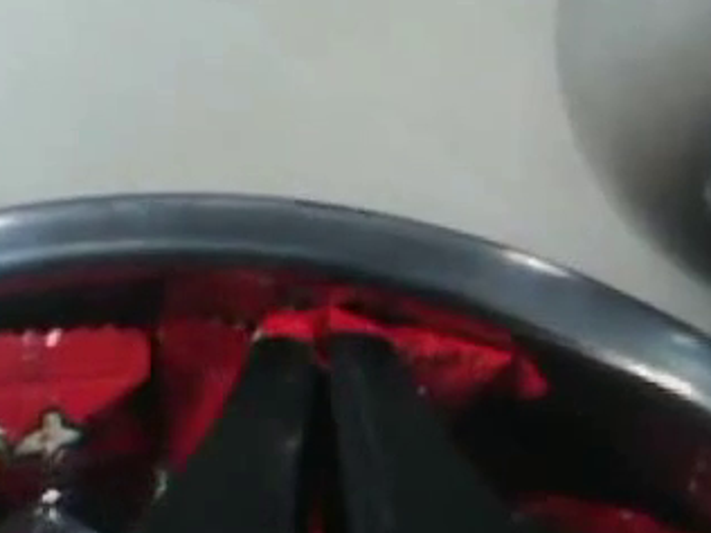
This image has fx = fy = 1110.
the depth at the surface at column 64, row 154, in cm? Close to 16.1cm.
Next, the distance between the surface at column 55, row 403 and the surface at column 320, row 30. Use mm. About 66mm.
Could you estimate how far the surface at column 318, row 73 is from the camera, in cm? Maybe 16.1cm.
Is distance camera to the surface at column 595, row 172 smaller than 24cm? Yes.
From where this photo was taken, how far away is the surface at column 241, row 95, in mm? It's 161mm away.
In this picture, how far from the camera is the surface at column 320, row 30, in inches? Close to 6.4in.
